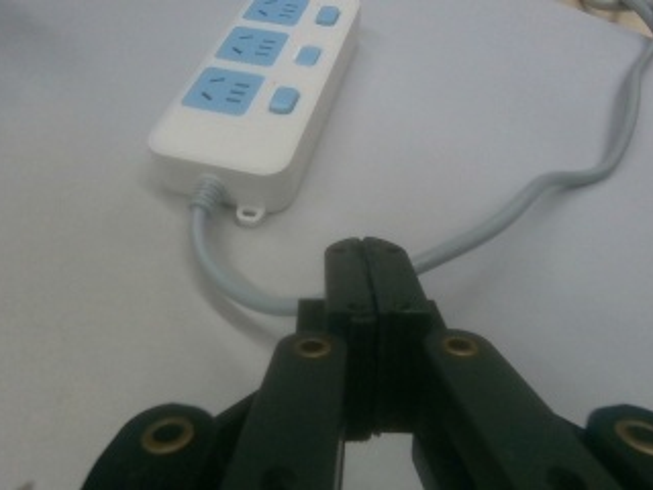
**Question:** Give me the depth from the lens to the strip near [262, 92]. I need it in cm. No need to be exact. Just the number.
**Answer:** 23

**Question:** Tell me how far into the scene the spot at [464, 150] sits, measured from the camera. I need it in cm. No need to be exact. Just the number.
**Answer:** 25

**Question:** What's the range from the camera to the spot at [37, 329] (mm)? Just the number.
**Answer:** 183

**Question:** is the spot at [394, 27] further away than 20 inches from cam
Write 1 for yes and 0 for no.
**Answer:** 0

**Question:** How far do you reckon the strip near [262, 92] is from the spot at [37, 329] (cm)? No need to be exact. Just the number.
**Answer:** 15

